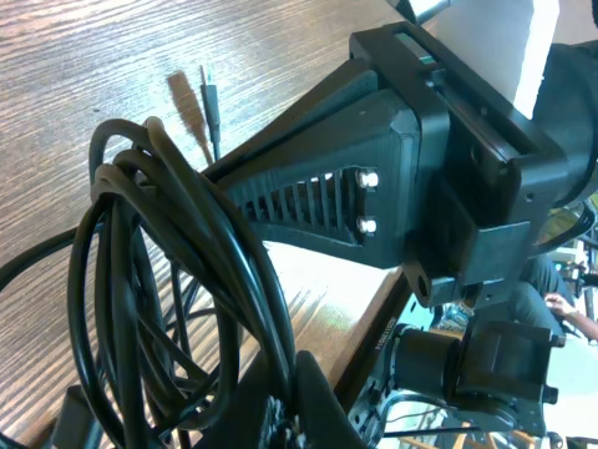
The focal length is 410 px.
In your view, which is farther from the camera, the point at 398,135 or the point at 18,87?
the point at 18,87

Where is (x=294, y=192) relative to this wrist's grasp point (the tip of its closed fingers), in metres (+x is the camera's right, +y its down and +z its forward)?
(0.002, -0.044, 0.039)

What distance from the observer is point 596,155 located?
0.135m

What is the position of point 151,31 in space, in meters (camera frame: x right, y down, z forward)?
(-0.088, -0.115, 0.237)

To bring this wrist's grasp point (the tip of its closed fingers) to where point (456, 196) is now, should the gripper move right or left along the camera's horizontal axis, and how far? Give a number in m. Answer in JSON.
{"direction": "right", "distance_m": 0.050}

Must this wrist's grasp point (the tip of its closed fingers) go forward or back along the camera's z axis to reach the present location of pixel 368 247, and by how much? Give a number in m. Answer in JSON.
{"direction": "forward", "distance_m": 0.049}

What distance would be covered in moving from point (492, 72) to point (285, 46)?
9.19 inches

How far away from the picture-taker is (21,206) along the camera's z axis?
0.617 ft

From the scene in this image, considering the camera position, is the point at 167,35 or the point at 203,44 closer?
the point at 167,35

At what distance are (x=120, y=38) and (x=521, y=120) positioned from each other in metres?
0.211

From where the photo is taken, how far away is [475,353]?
0.354 metres

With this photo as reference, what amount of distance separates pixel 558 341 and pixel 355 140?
30.8 centimetres

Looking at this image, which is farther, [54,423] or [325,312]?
[325,312]

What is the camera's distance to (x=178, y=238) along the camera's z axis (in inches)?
3.49

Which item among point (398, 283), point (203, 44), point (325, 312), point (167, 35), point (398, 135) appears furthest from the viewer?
point (398, 283)

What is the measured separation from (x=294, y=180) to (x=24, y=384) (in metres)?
0.172

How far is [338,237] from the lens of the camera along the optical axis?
0.463ft

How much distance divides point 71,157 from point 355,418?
1.053 feet

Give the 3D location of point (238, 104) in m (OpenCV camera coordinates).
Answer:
(-0.044, -0.087, 0.291)

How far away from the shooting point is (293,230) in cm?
13.9

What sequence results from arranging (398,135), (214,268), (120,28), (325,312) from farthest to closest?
(325,312) > (120,28) > (398,135) > (214,268)

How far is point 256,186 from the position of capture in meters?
0.130

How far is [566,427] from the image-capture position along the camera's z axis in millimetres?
311

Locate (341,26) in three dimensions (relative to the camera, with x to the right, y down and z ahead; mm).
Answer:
(41, -189, 386)

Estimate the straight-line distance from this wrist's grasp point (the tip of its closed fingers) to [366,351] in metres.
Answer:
0.339

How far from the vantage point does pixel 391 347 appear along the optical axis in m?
0.409

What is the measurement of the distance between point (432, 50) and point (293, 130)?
0.055 meters
